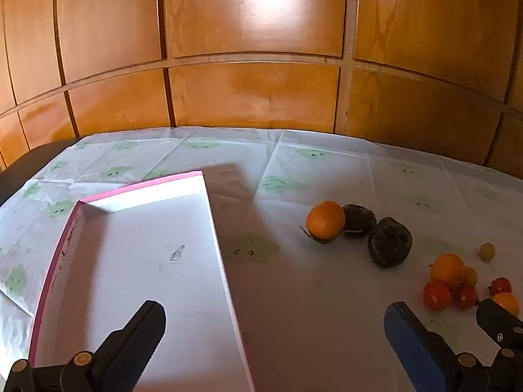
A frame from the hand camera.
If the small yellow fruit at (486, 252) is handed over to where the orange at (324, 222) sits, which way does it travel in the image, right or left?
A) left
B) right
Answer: A
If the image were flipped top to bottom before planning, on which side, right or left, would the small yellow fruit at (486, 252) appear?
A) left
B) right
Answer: B
